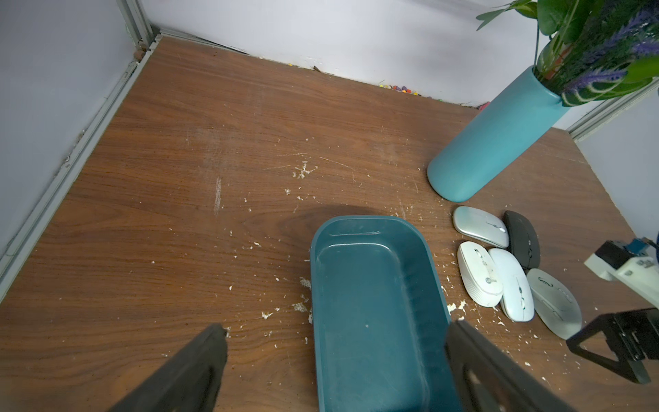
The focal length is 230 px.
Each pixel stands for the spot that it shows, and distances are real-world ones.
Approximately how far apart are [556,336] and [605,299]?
0.17 meters

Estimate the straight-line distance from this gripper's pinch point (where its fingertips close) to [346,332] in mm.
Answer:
227

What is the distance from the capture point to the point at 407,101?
570mm

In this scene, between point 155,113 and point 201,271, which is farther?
point 155,113

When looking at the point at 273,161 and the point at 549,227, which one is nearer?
the point at 273,161

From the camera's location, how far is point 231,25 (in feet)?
1.61

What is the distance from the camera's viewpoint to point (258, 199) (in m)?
0.36

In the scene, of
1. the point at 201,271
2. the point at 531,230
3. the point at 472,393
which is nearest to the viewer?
the point at 472,393

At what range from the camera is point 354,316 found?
12.09 inches

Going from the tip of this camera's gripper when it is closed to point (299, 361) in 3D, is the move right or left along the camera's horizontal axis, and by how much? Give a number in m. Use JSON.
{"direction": "left", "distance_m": 0.038}

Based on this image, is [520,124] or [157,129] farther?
[157,129]

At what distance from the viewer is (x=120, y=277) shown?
27.2cm

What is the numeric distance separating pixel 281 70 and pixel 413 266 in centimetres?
46.1

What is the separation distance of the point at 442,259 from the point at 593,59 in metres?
0.28

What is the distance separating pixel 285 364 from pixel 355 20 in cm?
59.0

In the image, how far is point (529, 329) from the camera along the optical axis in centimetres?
36.7

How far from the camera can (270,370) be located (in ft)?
0.87

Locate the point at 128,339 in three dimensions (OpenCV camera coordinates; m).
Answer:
(-0.219, 0.137, 0.249)

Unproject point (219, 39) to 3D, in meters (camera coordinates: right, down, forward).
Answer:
(-0.249, -0.339, 0.509)

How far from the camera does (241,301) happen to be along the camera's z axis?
11.36 inches

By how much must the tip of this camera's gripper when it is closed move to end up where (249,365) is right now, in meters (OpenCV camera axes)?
(-0.094, 0.122, 0.167)

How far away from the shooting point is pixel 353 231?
0.34 m

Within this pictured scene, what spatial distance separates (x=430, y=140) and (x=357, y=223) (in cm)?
31.6

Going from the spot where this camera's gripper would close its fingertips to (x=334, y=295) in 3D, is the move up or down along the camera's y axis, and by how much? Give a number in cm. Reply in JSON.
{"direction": "down", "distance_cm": 6.7}

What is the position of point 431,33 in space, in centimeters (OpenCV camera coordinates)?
(21.7, -34.7, 50.5)

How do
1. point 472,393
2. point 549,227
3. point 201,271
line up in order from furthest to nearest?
point 549,227 → point 201,271 → point 472,393

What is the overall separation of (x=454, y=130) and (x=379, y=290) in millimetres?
431
